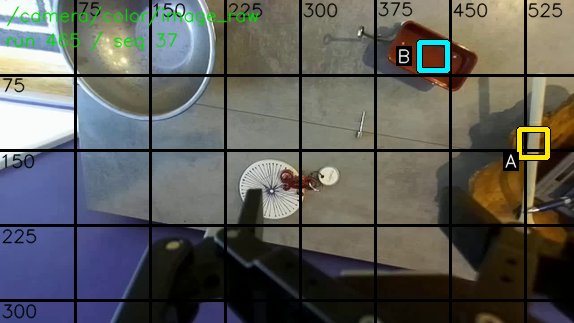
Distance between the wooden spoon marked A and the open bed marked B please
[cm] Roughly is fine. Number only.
15
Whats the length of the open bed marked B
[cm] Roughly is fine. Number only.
10
